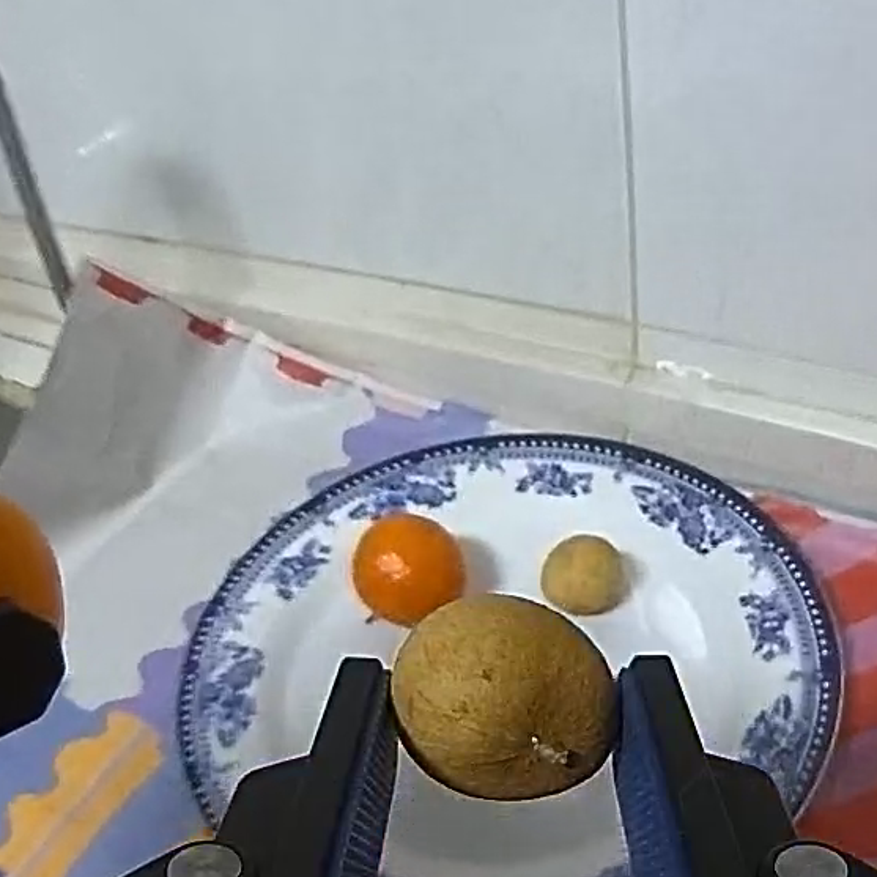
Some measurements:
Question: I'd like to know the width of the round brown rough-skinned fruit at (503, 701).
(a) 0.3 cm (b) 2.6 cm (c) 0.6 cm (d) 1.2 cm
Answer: b

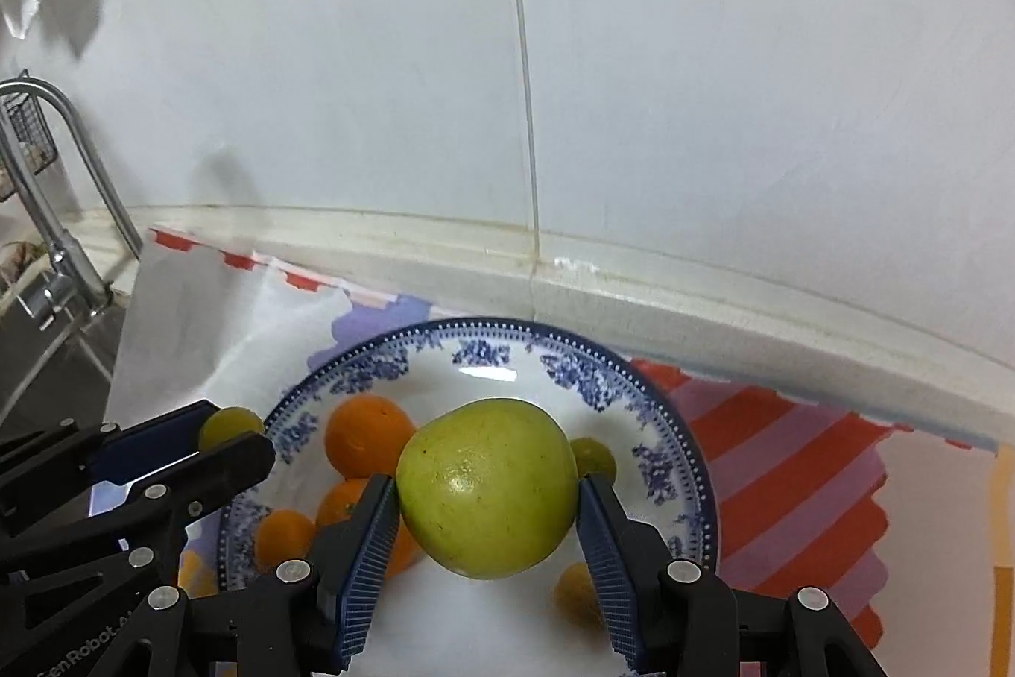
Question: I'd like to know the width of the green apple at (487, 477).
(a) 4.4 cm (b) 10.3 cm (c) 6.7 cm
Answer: a

